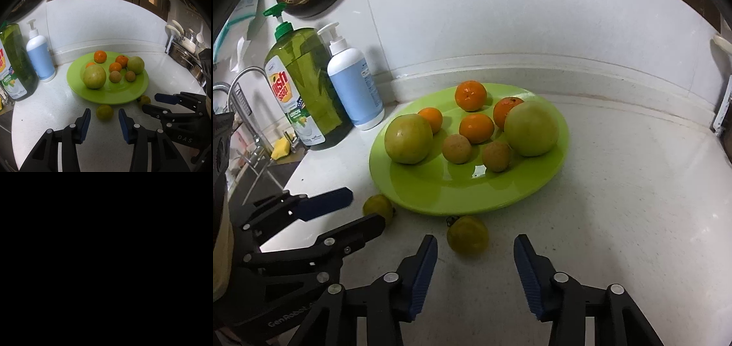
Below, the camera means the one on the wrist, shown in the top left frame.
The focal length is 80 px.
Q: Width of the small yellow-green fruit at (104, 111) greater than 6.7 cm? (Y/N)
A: N.
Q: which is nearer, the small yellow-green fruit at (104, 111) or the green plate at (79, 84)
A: The small yellow-green fruit.
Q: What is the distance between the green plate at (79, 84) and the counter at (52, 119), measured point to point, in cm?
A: 9 cm.
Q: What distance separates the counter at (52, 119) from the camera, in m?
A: 0.13 m.
